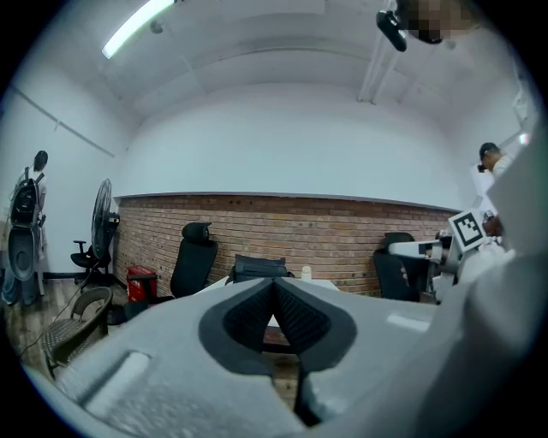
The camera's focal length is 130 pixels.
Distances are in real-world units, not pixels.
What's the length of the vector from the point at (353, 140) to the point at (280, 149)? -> I'd say 70.2 cm.
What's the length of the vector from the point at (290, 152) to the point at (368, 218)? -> I'd say 90.3 cm.
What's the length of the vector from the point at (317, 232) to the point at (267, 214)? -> I'd say 44.5 cm.
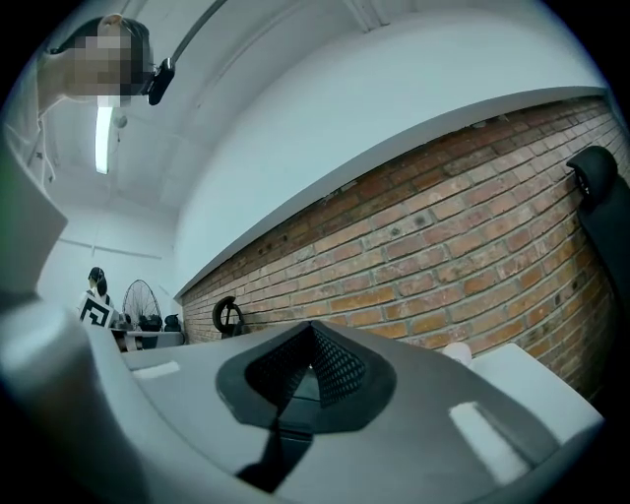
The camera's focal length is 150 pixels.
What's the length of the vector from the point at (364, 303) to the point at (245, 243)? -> I'd say 66.7 cm.
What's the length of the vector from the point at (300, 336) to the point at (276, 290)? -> I'd say 63.1 cm.
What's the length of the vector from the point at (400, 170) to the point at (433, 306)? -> I'd say 45.5 cm.
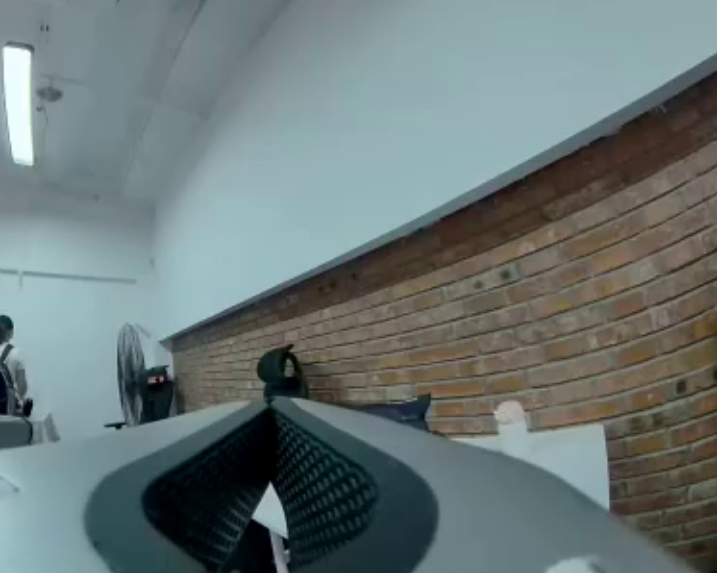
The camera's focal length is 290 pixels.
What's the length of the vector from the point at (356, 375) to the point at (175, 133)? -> I'd say 238.5 cm.
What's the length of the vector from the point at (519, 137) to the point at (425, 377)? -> I'd say 75.9 cm.
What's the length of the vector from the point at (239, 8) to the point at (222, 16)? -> I'd say 12.1 cm.
